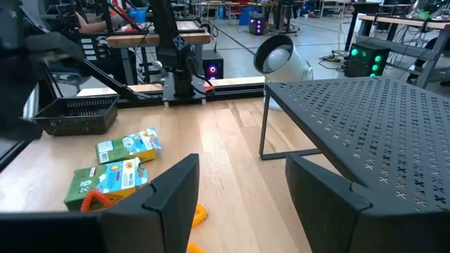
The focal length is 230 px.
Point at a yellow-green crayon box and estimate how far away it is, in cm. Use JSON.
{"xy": [138, 145], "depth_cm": 44.1}
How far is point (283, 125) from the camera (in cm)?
55.5
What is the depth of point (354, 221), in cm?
6.1
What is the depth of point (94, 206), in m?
0.33
